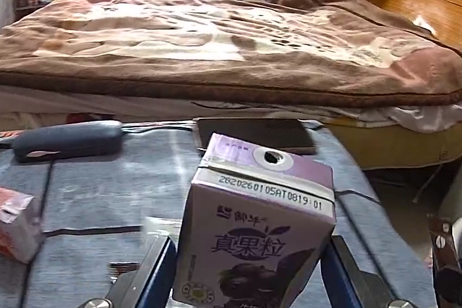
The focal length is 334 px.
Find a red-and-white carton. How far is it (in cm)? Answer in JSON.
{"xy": [0, 220], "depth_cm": 20.8}
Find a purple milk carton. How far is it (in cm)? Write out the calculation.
Position in the image: (257, 233)
Endpoints: (183, 213), (322, 252)
Size in pixels = √((322 - 183)² + (252 - 213)²) = 144 px
Actual size ≈ 4.8 cm
Depth = focal length × actual size / size in pixels = 334 × 4.8 / 144 = 11.1 cm
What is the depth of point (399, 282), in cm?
26.5
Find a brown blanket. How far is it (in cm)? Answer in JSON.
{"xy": [209, 45], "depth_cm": 102.0}
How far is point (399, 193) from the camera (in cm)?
118.7
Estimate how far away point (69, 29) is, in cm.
103.8
